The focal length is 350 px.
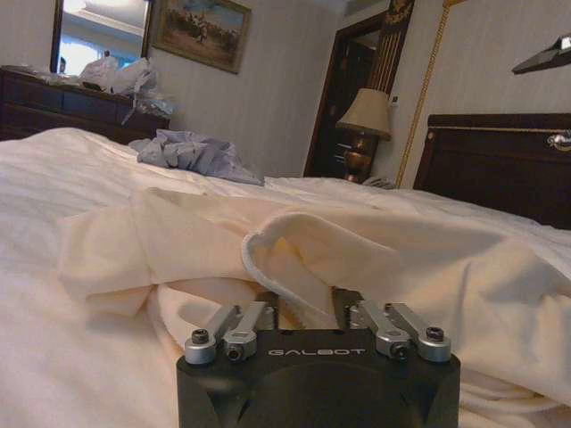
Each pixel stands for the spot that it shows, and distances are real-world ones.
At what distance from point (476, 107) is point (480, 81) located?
15.3cm

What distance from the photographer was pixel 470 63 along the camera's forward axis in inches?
83.62

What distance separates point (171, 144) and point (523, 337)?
3.588 ft

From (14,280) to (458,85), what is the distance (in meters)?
2.475

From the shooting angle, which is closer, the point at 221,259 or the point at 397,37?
the point at 221,259

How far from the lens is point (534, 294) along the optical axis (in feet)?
0.942

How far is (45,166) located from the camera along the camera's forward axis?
1.858ft

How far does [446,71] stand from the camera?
2277mm

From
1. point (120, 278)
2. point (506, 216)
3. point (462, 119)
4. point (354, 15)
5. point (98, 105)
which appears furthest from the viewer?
point (354, 15)

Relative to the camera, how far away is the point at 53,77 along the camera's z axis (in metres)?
2.498

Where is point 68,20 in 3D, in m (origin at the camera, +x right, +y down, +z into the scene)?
(-1.701, -1.529, 2.701)

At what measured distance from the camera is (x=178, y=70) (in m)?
3.126

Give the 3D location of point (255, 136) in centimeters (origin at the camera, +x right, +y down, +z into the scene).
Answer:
(-32.4, -82.0, 354.4)

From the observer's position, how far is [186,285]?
21.4 centimetres

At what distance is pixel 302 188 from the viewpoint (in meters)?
1.354

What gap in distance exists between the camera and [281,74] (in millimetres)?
3493

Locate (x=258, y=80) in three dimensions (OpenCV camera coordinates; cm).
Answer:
(-28.8, -134.1, 342.1)

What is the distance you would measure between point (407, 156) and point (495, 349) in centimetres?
242.7

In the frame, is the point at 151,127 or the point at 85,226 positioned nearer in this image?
the point at 85,226

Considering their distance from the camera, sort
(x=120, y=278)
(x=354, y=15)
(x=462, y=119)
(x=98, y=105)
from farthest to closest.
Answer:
(x=354, y=15), (x=98, y=105), (x=462, y=119), (x=120, y=278)

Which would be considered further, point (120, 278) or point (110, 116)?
point (110, 116)

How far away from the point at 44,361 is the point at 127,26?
338.1 cm

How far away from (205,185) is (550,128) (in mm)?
1721
